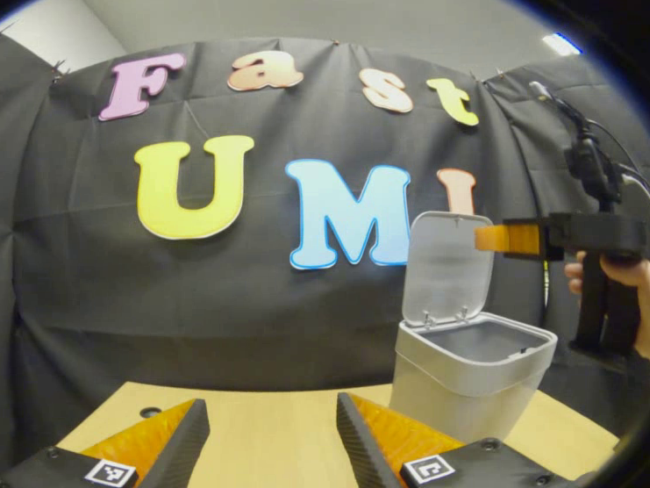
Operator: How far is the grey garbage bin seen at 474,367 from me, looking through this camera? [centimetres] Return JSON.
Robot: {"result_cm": 27.1}
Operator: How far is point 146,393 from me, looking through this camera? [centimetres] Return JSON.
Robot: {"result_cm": 55.0}
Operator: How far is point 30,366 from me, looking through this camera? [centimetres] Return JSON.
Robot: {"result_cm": 47.0}
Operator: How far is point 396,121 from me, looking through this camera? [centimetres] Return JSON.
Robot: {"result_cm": 85.2}
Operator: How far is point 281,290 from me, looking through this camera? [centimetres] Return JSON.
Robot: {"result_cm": 71.6}
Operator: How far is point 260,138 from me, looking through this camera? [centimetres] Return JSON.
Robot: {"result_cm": 73.9}
